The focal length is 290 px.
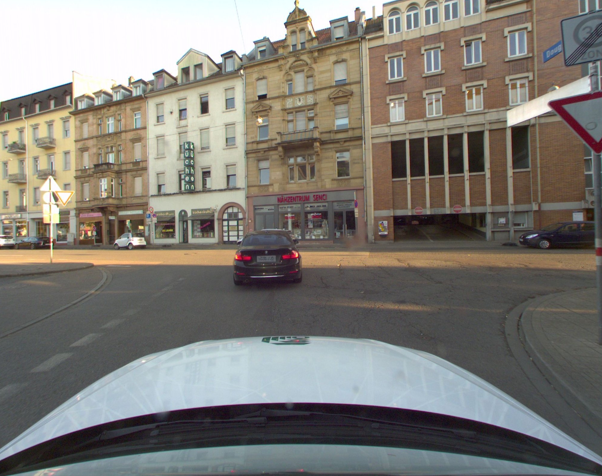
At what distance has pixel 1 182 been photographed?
123ft

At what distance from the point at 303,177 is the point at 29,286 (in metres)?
25.6

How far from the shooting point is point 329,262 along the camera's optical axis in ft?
37.5

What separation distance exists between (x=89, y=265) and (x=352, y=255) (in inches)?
471

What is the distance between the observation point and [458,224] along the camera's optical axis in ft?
102

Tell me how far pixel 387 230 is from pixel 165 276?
17855 mm

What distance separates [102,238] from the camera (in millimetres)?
31945

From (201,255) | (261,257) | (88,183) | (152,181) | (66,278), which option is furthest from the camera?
(88,183)

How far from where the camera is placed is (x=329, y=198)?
80.8ft

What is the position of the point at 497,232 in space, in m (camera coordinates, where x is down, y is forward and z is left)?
(-0.42, 21.74, -13.80)

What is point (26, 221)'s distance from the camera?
118 feet

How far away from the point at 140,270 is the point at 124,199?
2428cm

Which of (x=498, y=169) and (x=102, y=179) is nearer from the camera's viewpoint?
(x=498, y=169)

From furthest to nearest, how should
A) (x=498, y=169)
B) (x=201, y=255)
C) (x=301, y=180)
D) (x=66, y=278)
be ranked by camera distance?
(x=301, y=180), (x=498, y=169), (x=201, y=255), (x=66, y=278)

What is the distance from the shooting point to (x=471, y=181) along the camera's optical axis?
72.3 feet

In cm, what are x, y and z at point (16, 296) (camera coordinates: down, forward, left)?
(148, 708, 733)

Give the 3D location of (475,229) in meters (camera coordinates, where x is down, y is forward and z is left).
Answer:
(-0.75, 25.81, -14.68)

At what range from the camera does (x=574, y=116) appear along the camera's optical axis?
372 centimetres

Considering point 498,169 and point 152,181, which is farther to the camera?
point 152,181

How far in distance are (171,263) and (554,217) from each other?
2417cm

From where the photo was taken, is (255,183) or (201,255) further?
(255,183)

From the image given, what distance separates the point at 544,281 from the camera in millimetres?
7870

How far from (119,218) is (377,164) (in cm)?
2764
